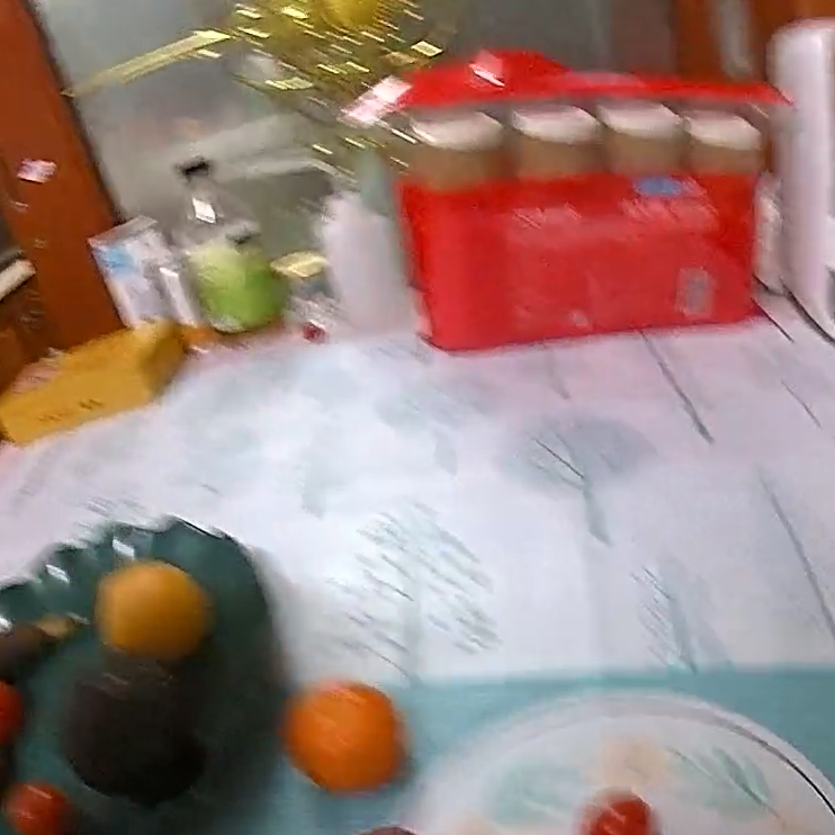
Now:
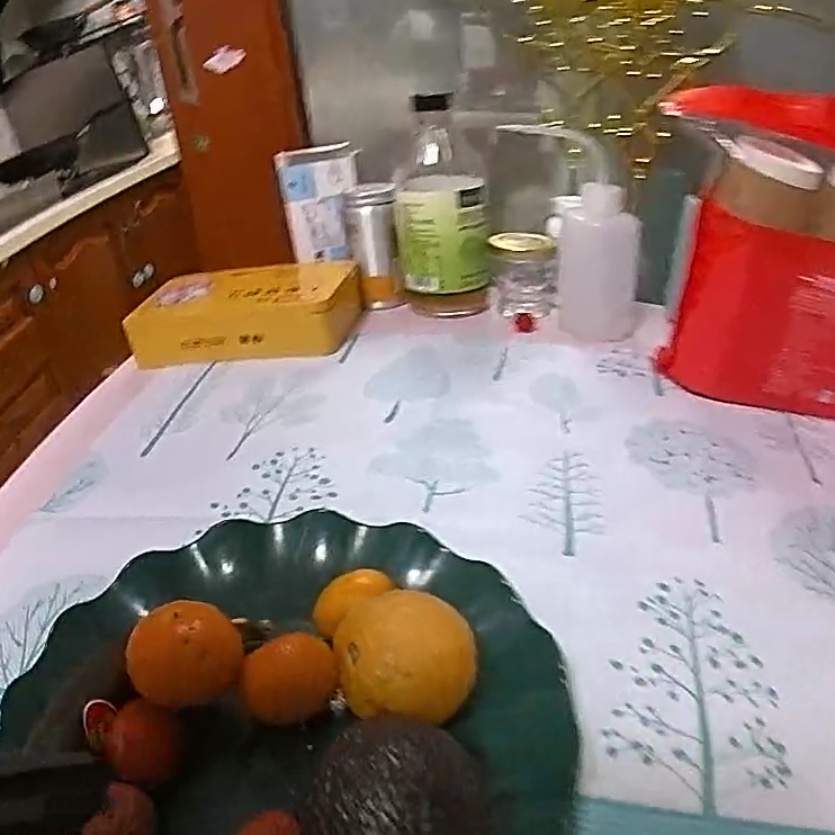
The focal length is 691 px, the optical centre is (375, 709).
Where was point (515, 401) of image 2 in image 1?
[290, 399]
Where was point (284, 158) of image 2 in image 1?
[98, 241]
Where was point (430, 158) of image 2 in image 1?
[204, 213]
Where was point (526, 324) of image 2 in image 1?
[312, 333]
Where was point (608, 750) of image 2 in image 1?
[323, 650]
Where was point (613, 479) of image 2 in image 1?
[362, 443]
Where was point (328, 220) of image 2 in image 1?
[146, 287]
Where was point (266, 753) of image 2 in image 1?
hidden
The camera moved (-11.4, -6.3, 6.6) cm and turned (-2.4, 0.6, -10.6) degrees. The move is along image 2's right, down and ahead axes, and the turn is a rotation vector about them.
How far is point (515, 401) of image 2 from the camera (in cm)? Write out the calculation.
Match in image 1: (290, 399)
Lens distortion: too large to triangulate
Depth by eye ≈ 41.5 cm
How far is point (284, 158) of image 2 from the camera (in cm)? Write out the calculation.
Match in image 1: (98, 241)
Lens distortion: too large to triangulate
Depth by eye ≈ 46.2 cm
